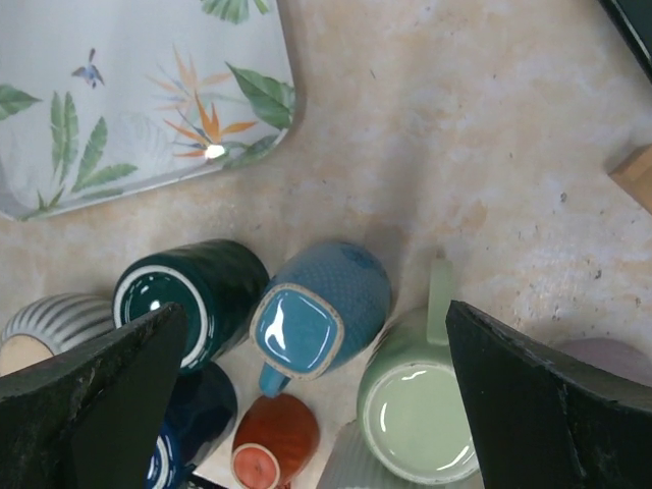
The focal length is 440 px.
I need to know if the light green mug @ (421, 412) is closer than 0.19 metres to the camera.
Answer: no
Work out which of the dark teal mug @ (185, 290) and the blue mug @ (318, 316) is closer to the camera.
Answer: the blue mug
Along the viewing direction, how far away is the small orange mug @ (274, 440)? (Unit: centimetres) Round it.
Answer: 32 centimetres
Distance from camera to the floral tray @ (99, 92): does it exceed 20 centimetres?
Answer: yes
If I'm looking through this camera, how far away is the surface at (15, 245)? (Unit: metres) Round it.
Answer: 0.42 metres
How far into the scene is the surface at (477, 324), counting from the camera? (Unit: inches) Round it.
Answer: 5 inches
